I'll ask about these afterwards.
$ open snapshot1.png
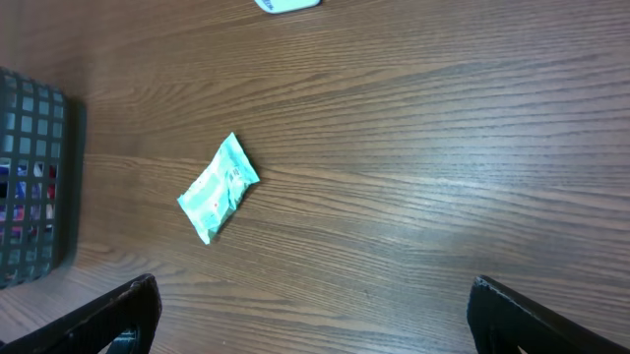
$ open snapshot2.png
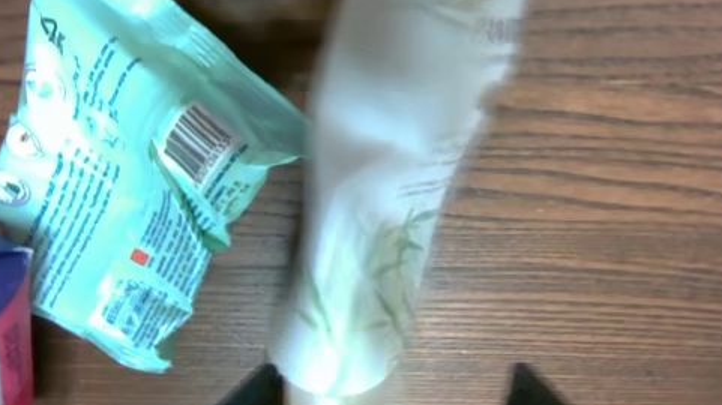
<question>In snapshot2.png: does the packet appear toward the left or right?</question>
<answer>left</answer>
